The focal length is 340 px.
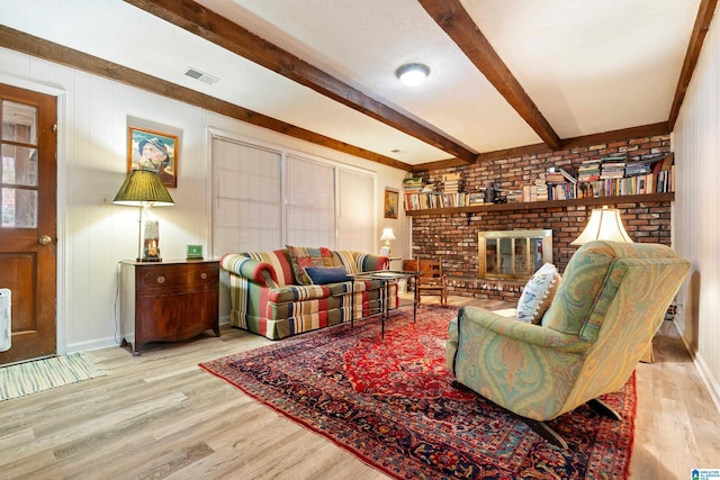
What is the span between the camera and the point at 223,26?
2361mm

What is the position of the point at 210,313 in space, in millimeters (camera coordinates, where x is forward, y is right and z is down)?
(3234, -1409, 691)

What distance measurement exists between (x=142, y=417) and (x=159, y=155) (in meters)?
2.49

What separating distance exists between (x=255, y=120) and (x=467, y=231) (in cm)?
394

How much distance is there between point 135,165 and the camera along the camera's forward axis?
3.20m

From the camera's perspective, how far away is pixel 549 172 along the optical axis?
206 inches

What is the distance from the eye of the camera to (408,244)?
6887mm

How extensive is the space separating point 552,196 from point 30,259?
6.00 metres

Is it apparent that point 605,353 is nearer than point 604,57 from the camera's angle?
Yes

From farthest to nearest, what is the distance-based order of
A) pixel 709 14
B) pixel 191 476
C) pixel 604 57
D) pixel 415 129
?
pixel 415 129 → pixel 604 57 → pixel 709 14 → pixel 191 476

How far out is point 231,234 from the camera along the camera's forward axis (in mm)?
3961

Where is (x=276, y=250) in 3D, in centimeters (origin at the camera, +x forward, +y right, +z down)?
(438, -107, 13)

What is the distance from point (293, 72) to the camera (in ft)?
9.30

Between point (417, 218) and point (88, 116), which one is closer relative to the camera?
point (88, 116)

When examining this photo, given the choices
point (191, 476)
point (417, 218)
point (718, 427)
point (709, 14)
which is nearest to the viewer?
point (191, 476)

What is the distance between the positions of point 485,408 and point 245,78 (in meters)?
3.29

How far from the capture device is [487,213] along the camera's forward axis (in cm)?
587

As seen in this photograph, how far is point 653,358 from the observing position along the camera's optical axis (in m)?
2.71

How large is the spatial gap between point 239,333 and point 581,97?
4.36 metres

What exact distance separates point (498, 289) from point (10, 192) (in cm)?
573

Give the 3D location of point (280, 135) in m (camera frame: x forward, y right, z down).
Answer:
(4.49, -1.04, -1.37)

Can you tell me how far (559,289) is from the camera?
4.97ft

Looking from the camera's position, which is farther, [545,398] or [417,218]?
[417,218]
